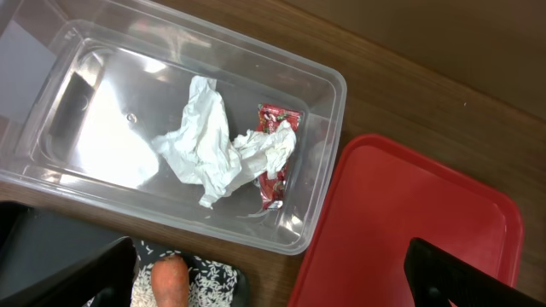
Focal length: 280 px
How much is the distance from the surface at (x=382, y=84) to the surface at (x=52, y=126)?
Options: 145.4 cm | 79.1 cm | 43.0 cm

43.0 cm

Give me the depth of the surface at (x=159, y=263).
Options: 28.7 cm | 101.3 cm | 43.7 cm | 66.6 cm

28.7 cm

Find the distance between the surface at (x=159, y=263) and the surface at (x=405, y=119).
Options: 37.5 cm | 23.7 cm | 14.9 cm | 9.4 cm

37.5 cm

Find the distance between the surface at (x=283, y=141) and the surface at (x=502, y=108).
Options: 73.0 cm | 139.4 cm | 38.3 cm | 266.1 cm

38.3 cm

